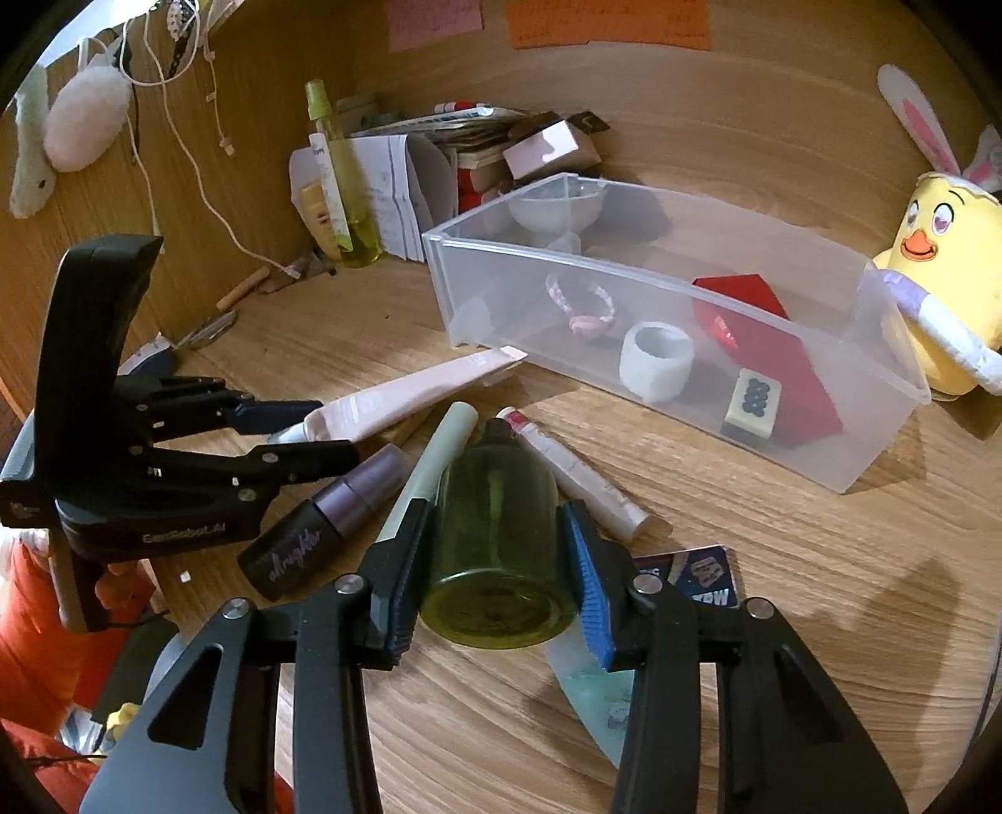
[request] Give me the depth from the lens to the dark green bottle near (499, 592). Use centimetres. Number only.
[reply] 8.6
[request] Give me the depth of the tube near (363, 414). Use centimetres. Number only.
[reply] 18.9
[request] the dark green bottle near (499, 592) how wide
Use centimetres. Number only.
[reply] 3.3
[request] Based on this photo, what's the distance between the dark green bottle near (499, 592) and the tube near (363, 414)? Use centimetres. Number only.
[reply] 13.1
